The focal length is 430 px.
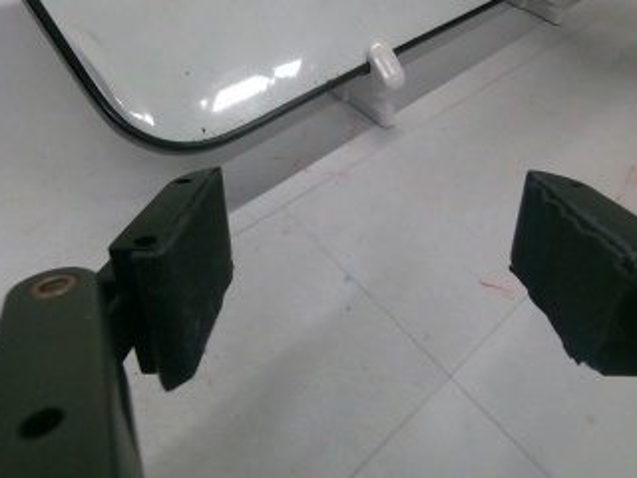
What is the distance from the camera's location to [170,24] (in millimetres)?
154

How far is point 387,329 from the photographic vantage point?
0.503 feet

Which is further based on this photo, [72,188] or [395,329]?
[72,188]

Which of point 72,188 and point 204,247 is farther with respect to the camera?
point 72,188

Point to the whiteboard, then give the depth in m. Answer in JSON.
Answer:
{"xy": [225, 60], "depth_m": 0.162}

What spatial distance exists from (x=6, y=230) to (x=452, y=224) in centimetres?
17.7

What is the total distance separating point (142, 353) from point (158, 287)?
15mm

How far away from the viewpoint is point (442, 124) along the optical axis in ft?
0.716

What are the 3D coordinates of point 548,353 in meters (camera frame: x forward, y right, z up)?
(0.150, 0.083, -0.041)

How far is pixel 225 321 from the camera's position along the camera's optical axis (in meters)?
0.153

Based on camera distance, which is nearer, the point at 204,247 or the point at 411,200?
the point at 204,247

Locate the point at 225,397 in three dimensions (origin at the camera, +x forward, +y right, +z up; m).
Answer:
(0.138, -0.029, -0.050)

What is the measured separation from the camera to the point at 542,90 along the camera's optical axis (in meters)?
0.239

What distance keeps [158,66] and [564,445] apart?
7.24 inches

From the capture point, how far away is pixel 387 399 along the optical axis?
0.139 m

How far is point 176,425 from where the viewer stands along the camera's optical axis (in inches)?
5.24

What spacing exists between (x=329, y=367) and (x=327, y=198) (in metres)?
0.074

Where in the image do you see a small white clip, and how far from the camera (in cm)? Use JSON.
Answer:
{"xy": [383, 68], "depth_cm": 19.0}

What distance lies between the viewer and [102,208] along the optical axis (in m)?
0.180
